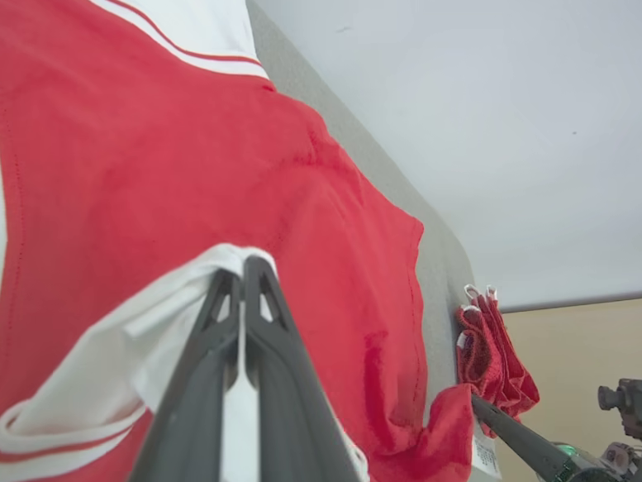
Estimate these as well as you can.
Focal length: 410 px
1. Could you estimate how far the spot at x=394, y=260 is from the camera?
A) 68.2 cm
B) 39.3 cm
B) 39.3 cm
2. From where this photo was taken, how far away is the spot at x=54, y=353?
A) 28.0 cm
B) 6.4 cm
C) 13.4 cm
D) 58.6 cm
C) 13.4 cm
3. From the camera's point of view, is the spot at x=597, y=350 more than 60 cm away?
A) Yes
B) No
A) Yes
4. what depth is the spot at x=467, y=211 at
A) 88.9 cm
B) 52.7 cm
A) 88.9 cm
